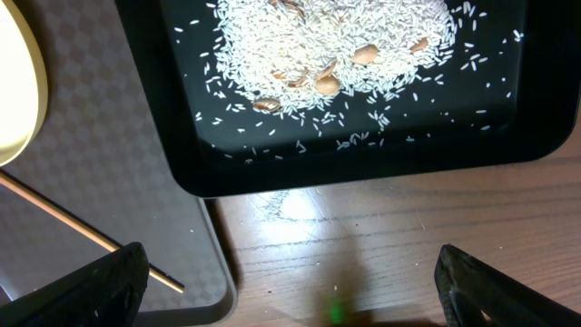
<question>Looking at the image, is the black tray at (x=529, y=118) situated on the gripper's left or right?</question>
<answer>Easy: right.</answer>
<question>How far must the end effector move forward until its tips are level with the black tray? (Unit: mm) A rough figure will do.</question>
<answer>132mm or so.</answer>
<question>In the gripper's own coordinates, how far up or down is the black tray from its approach axis? (Unit: mm) A rough figure will do.</question>
<answer>A correction of 13mm up.</answer>
